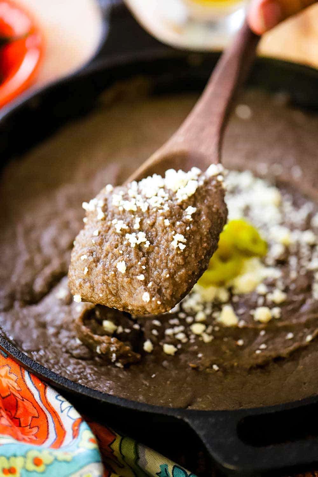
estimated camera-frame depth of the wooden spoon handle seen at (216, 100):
500 millimetres
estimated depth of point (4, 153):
575 millimetres
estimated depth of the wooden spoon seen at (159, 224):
430 millimetres
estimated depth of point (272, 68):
601 millimetres
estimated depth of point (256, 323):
479 millimetres
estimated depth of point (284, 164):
573 millimetres
